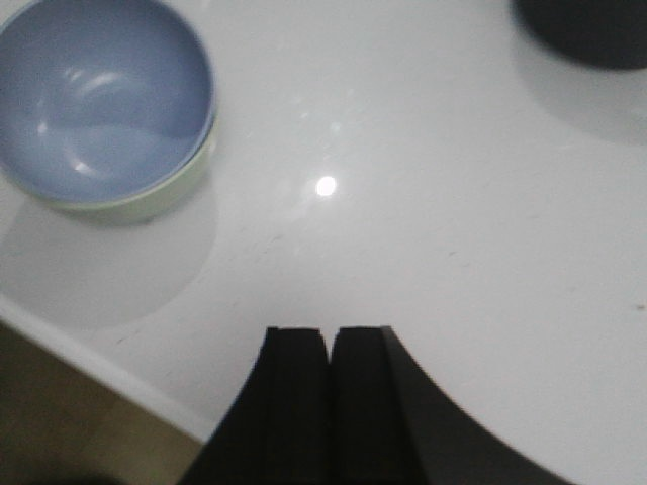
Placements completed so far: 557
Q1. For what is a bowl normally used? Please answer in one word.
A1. Food

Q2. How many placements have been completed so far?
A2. So far, 557 placements have been completed.

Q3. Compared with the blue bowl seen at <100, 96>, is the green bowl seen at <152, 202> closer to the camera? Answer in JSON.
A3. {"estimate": true}

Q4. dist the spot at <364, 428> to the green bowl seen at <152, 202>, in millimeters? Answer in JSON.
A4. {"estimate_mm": 255}

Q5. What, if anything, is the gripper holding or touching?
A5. The gripper does not appear to be holding anything.

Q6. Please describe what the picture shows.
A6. The picture shows a glossy white surface with a blue bowl resting in a pale green one at the upper left, a partly visible black object at the upper right, and dark gripper fingers at the bottom.

